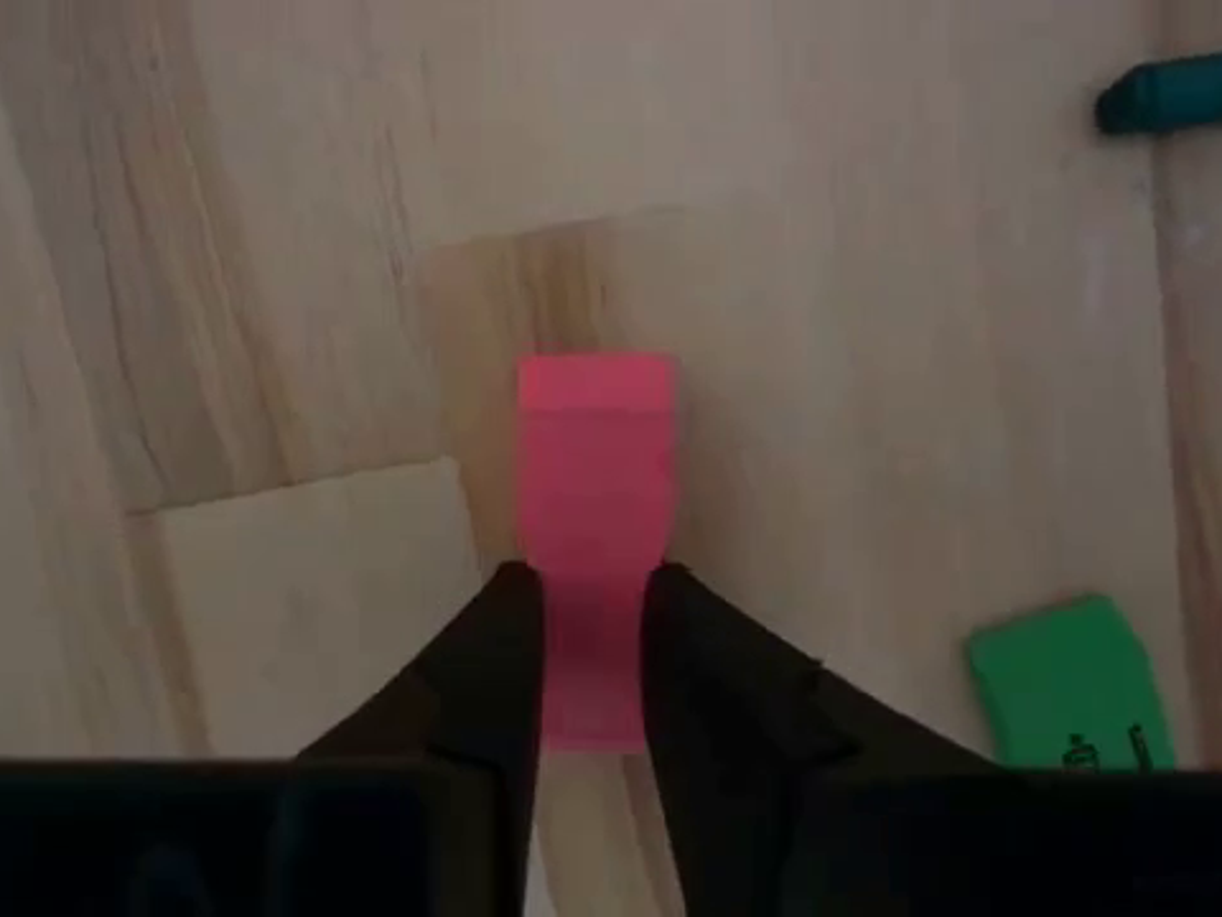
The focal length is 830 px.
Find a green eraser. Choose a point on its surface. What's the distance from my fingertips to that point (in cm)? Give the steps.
Where the fingertips would meet: pixel (603, 610), depth: about 11.0 cm
Green eraser: pixel (1065, 681), depth: about 10.9 cm
Ahead = object depth - fingertip depth = 10.9 - 11.0 = -0.1 cm
Right of the fingertips: about 6.2 cm
Down from the fingertips: about 1.0 cm
Straight-line distance = sqrt(ahead^2 + right^2 + down^2) = sqrt((-0.1)^2 + 6.2^2 + 1.0^2) = 6.3 cm
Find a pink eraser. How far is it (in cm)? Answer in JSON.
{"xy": [594, 485], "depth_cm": 9.6}
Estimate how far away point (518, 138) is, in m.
0.101
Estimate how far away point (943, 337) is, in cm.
10.4
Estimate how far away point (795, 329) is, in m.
0.104
